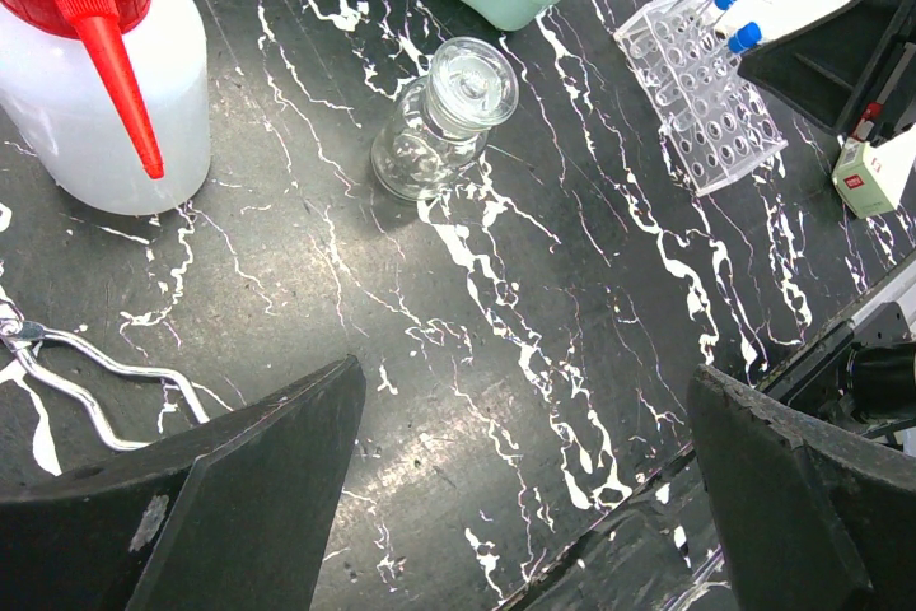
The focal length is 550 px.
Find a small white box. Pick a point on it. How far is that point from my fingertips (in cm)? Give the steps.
Where the fingertips would meet: pixel (520, 376), depth ≈ 14.9 cm
Small white box: pixel (870, 175), depth ≈ 46.9 cm
Ahead = object depth - fingertip depth = 46.9 - 14.9 = 32.0 cm
Right of the fingertips ≈ 29.6 cm
Down from the fingertips ≈ -13.5 cm
Distance = sqrt(ahead^2 + right^2 + down^2) = sqrt(32.0^2 + 29.6^2 + (-13.5)^2) = 45.6 cm
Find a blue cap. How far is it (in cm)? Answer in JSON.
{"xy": [747, 37], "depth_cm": 32.2}
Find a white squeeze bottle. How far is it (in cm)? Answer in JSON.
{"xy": [102, 57], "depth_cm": 11.7}
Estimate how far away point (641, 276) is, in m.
0.368
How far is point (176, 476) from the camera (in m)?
0.074
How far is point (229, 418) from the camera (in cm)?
10.2
